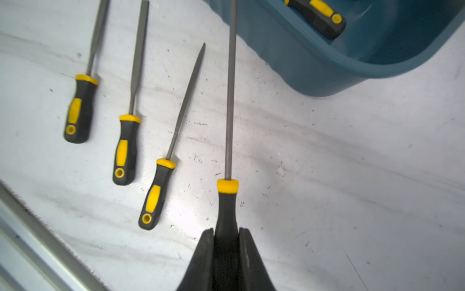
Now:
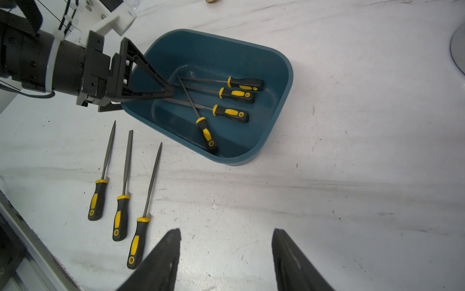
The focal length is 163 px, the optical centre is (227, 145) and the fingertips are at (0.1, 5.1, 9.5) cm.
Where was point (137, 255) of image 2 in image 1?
[156, 213]
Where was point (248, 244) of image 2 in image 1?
[319, 229]
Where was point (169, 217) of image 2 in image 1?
[208, 168]
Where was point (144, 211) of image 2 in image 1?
[168, 151]
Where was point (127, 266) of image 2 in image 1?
[139, 224]
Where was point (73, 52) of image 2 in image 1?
out of view
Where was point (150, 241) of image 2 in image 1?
[174, 195]
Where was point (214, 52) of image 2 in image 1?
out of view
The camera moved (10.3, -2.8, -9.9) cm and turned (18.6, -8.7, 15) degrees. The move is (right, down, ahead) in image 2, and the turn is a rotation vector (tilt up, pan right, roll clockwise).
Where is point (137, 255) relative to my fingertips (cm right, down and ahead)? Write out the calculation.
In image 1: (156, 213)
Lens distortion: small
With the camera's turn undone = (156, 213) rotated by (-18.6, 8.7, -15) degrees = (202, 299)
Parallax in x = 202 - 137 = 65 px
Pixels from centre = 202 - 227 = -25 px
Depth = (focal length × move right - pixels from centre × move ahead) / parallax = (163 × 10.3 - (-25) × (-9.9)) / 65 = (1678.9 - 247.5) / 65 = 1431.4 / 65 = 22.0 cm
Right of the camera ≈ -12.2 cm
Down from the camera ≈ 13.8 cm
From the fingertips = (right, down, depth) - fingertips = (-12.2, 13.8, 22.0) - (0.1, 5.1, 9.5) = (-12.3, 8.7, 12.5) cm
Would closing now pinch that exact spot? no
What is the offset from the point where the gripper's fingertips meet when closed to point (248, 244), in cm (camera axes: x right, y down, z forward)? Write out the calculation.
In image 1: (319, 229)
Lens distortion: small
With the camera's turn undone = (319, 229) rotated by (-18.6, 8.7, -15) degrees = (422, 286)
Parallax in x = 422 - 248 = 174 px
Pixels from centre = 422 - 227 = 195 px
Depth = (focal length × move right - pixels from centre × move ahead) / parallax = (163 × 10.3 - 195 × (-9.9)) / 174 = (1678.9 - (-1930.5)) / 174 = 3609.4 / 174 = 20.7 cm
Right of the camera ≈ 2.7 cm
Down from the camera ≈ 11.7 cm
From the fingertips = (right, down, depth) - fingertips = (2.7, 11.7, 20.7) - (0.1, 5.1, 9.5) = (2.6, 6.6, 11.2) cm
Would closing now pinch that exact spot? no
